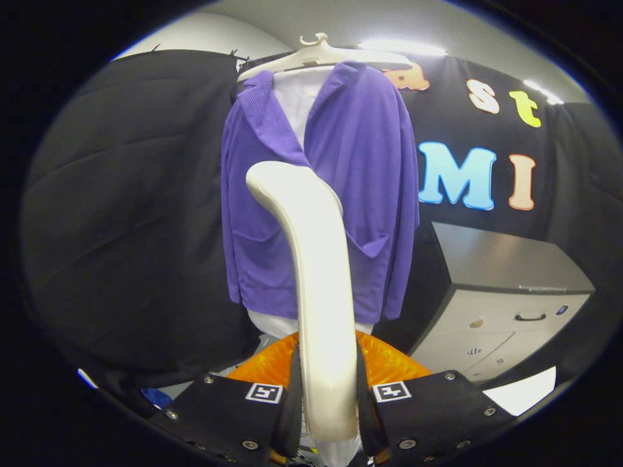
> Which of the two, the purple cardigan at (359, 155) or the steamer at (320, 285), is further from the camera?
purple cardigan
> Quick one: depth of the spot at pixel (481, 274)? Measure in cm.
30.6
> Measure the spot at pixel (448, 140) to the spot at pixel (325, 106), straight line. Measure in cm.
71.1
